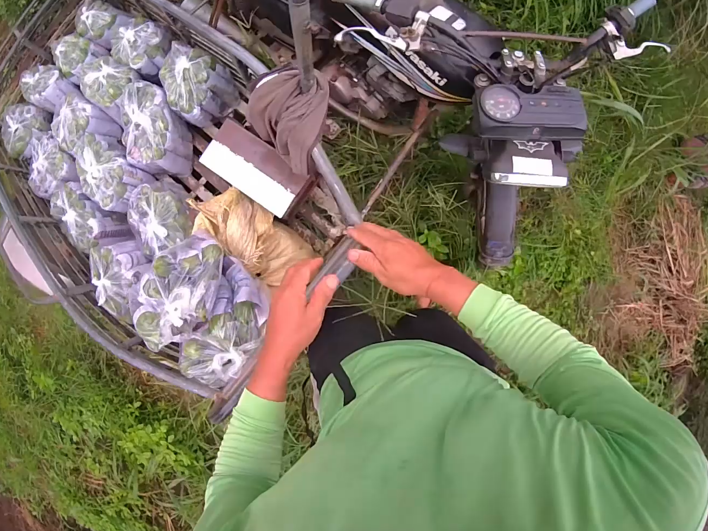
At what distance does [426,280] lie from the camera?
0.455m

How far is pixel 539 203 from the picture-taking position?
1348 millimetres

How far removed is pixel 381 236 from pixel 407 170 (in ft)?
2.432

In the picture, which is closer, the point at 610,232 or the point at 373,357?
the point at 373,357

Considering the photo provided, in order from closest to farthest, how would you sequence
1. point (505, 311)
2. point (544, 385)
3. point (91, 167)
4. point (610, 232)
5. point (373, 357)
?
point (544, 385) < point (505, 311) < point (373, 357) < point (91, 167) < point (610, 232)

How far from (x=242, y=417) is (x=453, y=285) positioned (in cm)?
34.3

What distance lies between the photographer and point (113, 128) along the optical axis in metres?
0.888

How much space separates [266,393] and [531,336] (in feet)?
1.153

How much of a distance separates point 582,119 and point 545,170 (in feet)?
0.460

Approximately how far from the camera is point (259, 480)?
35.2 cm

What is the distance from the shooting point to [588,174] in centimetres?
130.1

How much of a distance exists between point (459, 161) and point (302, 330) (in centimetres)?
87.4

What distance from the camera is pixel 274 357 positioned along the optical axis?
1.400 ft

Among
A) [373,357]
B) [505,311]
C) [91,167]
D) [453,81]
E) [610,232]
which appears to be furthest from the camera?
[610,232]

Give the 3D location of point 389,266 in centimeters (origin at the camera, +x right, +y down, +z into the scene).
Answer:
(5.0, 0.2, 47.5)

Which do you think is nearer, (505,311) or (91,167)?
(505,311)

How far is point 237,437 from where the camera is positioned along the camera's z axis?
1.293 ft

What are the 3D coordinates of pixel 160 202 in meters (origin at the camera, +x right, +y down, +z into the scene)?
(-0.548, -0.170, 0.819)

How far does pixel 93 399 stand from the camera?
3.840ft

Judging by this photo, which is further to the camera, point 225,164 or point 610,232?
point 610,232

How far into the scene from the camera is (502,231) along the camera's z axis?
2.982 feet

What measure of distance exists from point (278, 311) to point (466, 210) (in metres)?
0.932

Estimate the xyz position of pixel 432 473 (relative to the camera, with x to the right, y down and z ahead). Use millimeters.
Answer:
(58, 161, 216)
